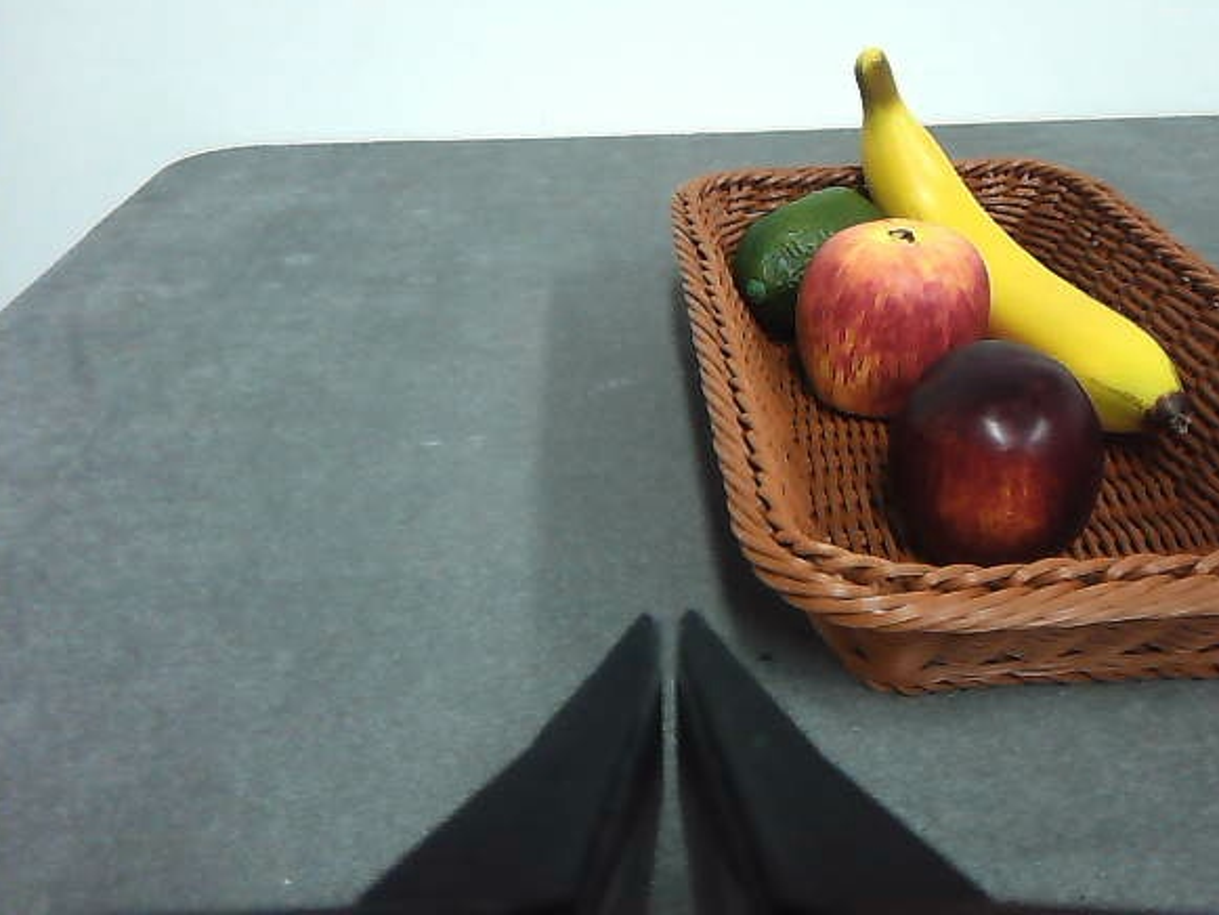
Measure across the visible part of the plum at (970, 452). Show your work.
Physical size ≈ 6.2 cm
Edge pixels: (888, 452), (1104, 452)
Size in the image = 1104 − 888 = 216 px
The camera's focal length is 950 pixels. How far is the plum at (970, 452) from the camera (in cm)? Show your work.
Depth = focal length × physical size ÷ size in the image = 950 × 6.2 ÷ 216 = 27.3 cm
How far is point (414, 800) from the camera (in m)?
0.235
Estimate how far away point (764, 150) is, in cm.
67.7
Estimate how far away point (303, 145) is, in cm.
68.7
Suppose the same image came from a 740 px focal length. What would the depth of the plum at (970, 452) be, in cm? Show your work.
Depth = focal length × physical size ÷ size in the image = 740 × 6.2 ÷ 216 = 21.2 cm
